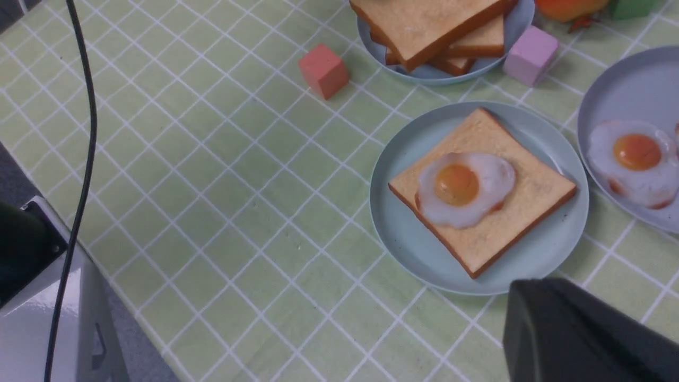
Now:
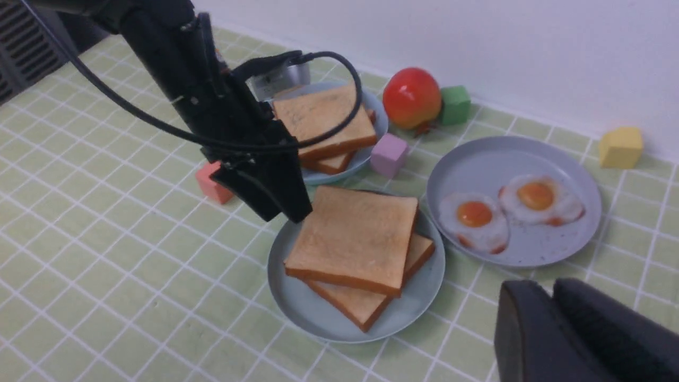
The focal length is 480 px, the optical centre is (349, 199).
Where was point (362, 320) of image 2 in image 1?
[472, 268]
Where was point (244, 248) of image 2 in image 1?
[347, 156]
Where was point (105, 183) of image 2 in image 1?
[205, 58]
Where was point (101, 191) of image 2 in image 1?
[200, 67]
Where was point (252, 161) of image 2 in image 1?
moved
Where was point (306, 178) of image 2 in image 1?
[426, 78]
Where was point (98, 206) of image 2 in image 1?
[199, 85]
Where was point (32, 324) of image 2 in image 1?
[138, 208]
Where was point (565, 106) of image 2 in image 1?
out of view
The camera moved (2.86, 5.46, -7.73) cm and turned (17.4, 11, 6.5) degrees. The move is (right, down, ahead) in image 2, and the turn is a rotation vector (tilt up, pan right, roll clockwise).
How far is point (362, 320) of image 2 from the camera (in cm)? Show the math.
Same point in image 1: (472, 268)
Lens distortion: small
Corrected for the turn = (472, 268) rotated by (-17.4, -11, -6.5) degrees = (399, 413)
Disparity in y = 413 - 320 = 93 px
Pixels from centre = 413 - 199 = 214 px
Depth = (focal length * move down - pixels from centre * move ahead) / disparity = (480 * 5.46 - 214 * (-7.73)) / 93 = (2620.8 - (-1654.22)) / 93 = 4275.02 / 93 = 46.0 cm
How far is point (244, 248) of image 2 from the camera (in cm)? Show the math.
Same point in image 1: (347, 156)
Lens distortion: small
Corrected for the turn = (347, 156) rotated by (-17.4, -11, -6.5) degrees = (256, 310)
Disparity in y = 310 - 248 = 62 px
Pixels from centre = 310 - 199 = 111 px
Depth = (focal length * move down - pixels from centre * move ahead) / disparity = (480 * 5.46 - 111 * (-7.73)) / 62 = (2620.8 - (-858.03)) / 62 = 3478.83 / 62 = 56.1 cm
